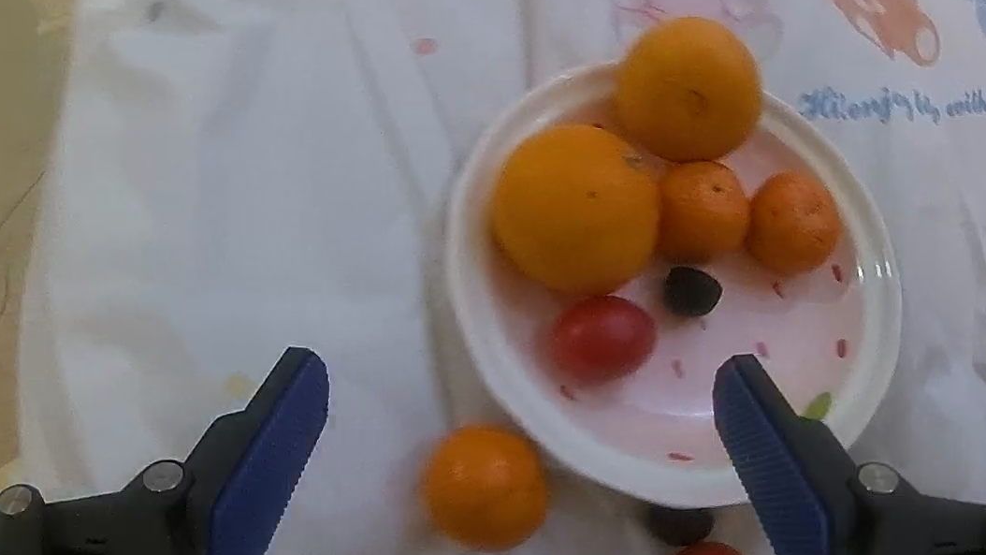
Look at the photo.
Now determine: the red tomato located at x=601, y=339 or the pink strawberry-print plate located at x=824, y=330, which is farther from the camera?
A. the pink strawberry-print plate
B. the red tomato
A. the pink strawberry-print plate
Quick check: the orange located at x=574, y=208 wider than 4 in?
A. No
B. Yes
A. No
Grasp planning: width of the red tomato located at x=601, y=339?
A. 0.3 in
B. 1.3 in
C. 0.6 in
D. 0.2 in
B. 1.3 in
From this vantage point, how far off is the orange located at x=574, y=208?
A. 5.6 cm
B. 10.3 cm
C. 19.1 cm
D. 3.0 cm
C. 19.1 cm
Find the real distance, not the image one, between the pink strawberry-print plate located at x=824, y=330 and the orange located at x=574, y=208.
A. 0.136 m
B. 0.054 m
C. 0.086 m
A. 0.136 m
